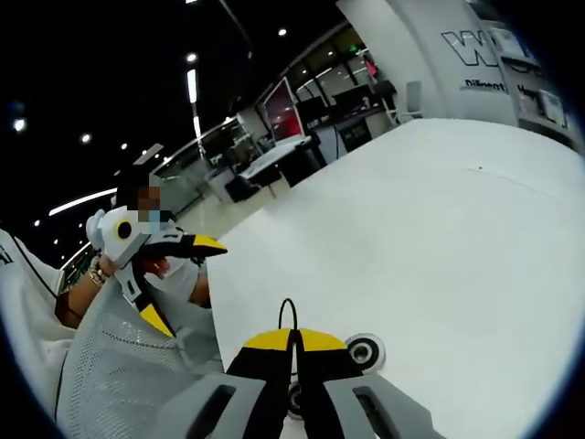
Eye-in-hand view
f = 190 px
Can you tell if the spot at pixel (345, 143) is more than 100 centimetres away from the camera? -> yep
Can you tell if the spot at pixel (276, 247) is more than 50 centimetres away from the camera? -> nope
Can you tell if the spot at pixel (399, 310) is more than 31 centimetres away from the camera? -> nope
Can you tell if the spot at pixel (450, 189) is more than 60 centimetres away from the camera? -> nope
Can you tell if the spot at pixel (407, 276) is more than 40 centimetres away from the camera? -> nope
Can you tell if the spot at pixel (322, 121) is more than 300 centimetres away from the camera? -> nope
